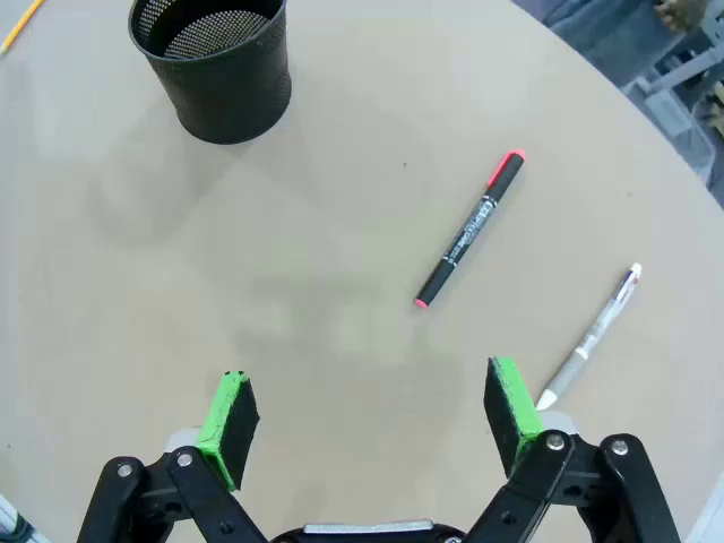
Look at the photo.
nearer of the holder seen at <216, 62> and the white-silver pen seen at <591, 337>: holder
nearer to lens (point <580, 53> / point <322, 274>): point <322, 274>
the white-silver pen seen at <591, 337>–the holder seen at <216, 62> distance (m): 0.290
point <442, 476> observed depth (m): 0.246
